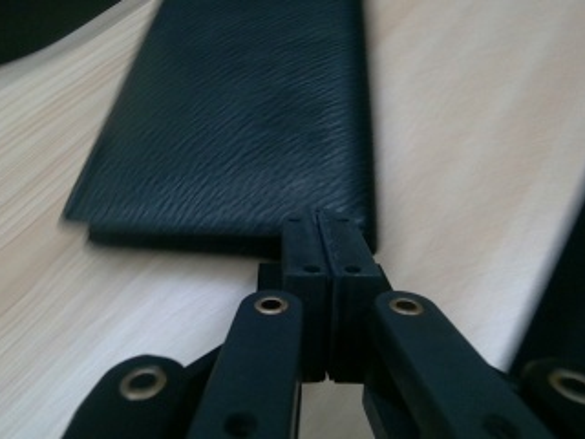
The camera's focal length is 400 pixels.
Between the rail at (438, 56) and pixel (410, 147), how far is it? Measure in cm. There isn't a rail in this view.
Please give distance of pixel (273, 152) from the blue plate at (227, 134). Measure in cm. This image doesn't seem to have a blue plate in it.
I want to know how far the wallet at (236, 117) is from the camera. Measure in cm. In this image, the depth of the wallet at (236, 117) is roughly 13.7 cm.
